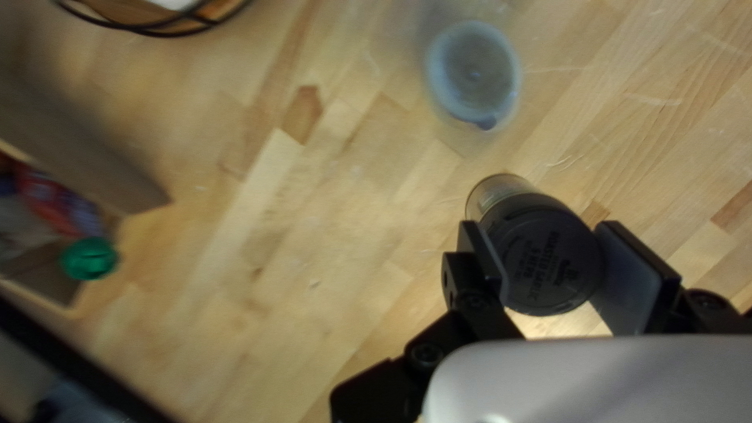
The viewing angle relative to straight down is 17°.
